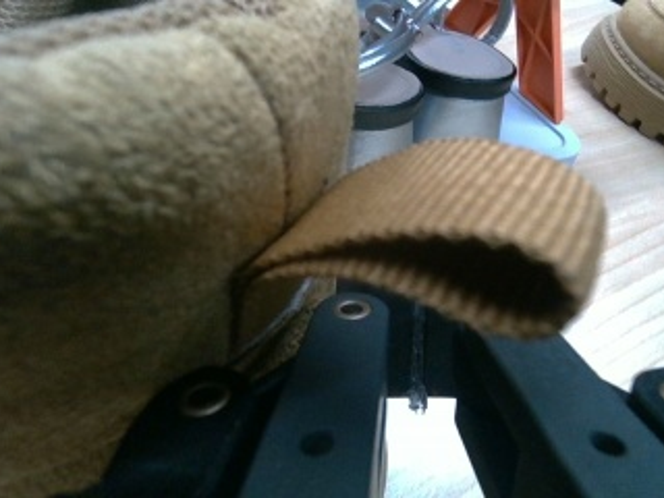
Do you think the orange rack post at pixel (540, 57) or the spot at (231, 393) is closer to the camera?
spot at (231, 393)
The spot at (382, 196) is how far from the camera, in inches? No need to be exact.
2
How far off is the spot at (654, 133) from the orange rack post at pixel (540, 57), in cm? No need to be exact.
10
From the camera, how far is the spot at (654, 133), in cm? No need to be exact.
29
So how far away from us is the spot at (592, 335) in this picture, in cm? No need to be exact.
18
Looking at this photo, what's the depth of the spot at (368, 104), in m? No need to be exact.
0.17
